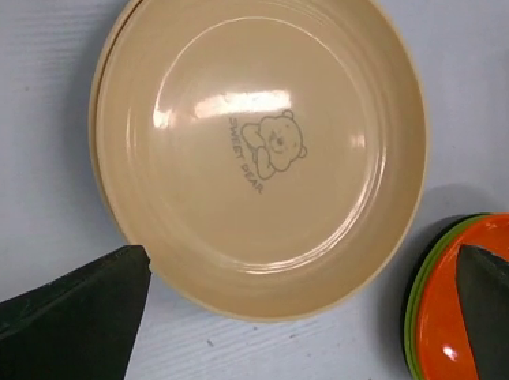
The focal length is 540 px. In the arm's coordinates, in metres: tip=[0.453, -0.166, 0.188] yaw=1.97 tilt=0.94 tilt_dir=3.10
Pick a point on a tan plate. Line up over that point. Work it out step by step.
Tan plate: at (262, 123)
Going straight down, the gripper lands at: (159, 210)
Error right in the picture ≈ 0.064 m
Error up in the picture ≈ 0.048 m
Picture right, in the arm's axes = (cos(yaw), sin(yaw)) = (cos(1.97), sin(1.97)) = (-0.389, 0.921)
Picture up, in the arm's axes = (-sin(yaw), cos(yaw)) = (-0.921, -0.389)
Move = error right * picture right + error up * picture up = 0.064 * (-0.389, 0.921) + 0.048 * (-0.921, -0.389) = (-0.069, 0.040) m
New position = tip + move = (0.453, -0.166) + (-0.069, 0.040) = (0.384, -0.126) m
Length of the move = sqrt((-0.069)^2 + 0.040^2) = 0.080 m
Lined up to begin with (within 0.02 m)? 0.080 >= 0.02, so no
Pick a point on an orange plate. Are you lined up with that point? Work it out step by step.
Orange plate: at (508, 234)
Going straight down, the gripper lands at: (159, 210)
Error right in the picture ≈ 0.262 m
Error up in the picture ≈ -0.032 m
Picture right, in the arm's axes = (cos(yaw), sin(yaw)) = (cos(1.97), sin(1.97)) = (-0.389, 0.921)
Picture up, in the arm's axes = (-sin(yaw), cos(yaw)) = (-0.921, -0.389)
Move = error right * picture right + error up * picture up = 0.262 * (-0.389, 0.921) + (-0.032) * (-0.921, -0.389) = (-0.072, 0.254) m
New position = tip + move = (0.453, -0.166) + (-0.072, 0.254) = (0.381, 0.088) m
Length of the move = sqrt((-0.072)^2 + 0.254^2) = 0.264 m
Lined up (within 0.02 m)? 0.264 >= 0.02, so no
